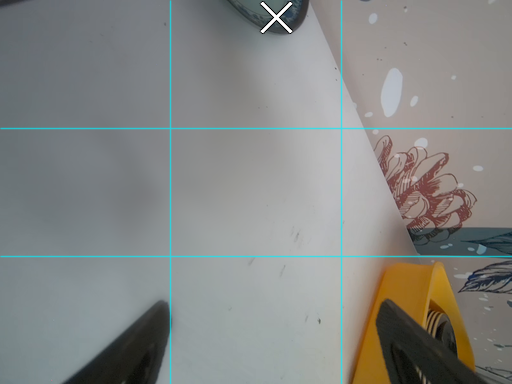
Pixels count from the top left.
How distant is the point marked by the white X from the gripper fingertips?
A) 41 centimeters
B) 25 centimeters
B)
